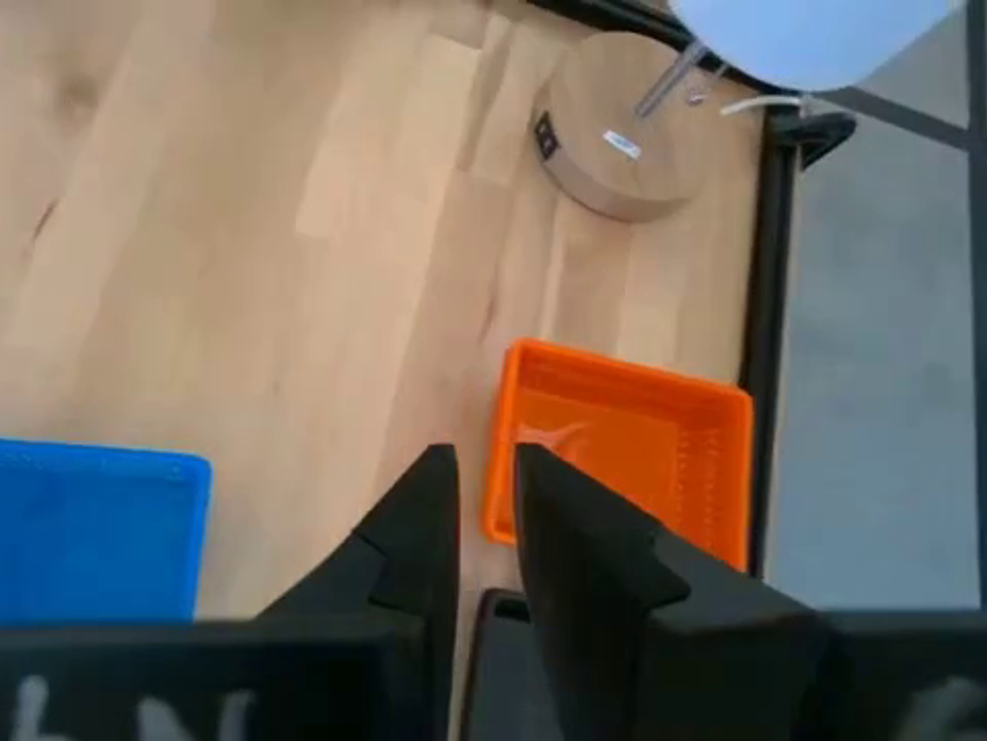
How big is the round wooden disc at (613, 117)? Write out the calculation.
Real size ≈ 14.2 cm
Opposite edges: (579, 44), (659, 216)
Size in the image = sqrt((659 - 579)^2 + (216 - 44)^2) = 190 px
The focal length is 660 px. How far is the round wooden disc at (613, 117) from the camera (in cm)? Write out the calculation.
Depth = focal length * real size / size in the image = 660 * 14.2 / 190 = 49.3 cm
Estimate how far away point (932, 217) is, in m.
1.57
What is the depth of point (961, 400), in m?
1.47
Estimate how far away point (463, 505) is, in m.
0.43
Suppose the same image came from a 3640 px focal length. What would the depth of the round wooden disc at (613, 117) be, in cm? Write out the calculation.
Depth = focal length * real size / size in the image = 3640 * 14.2 / 190 = 272.0 cm
